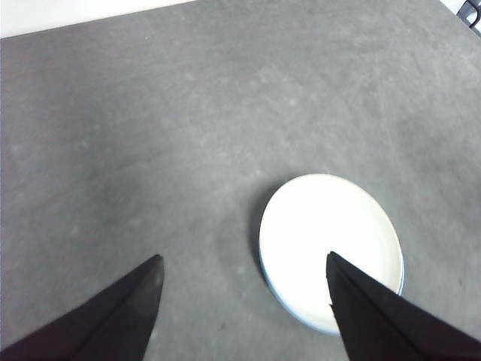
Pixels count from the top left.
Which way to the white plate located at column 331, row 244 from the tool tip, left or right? right
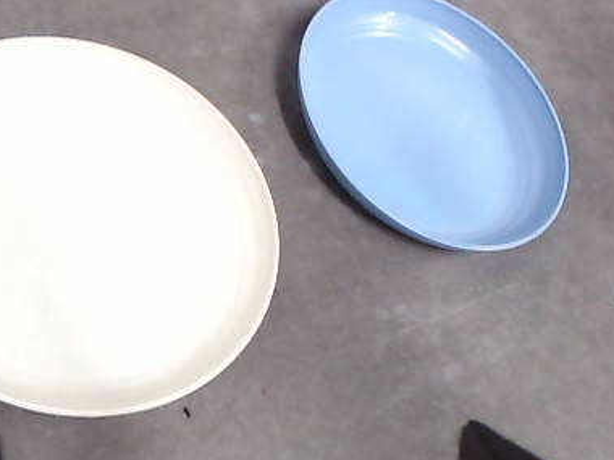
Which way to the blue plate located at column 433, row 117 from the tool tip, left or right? right
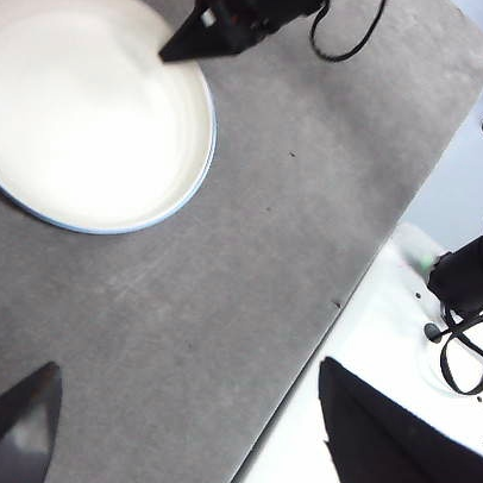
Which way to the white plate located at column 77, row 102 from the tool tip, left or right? left
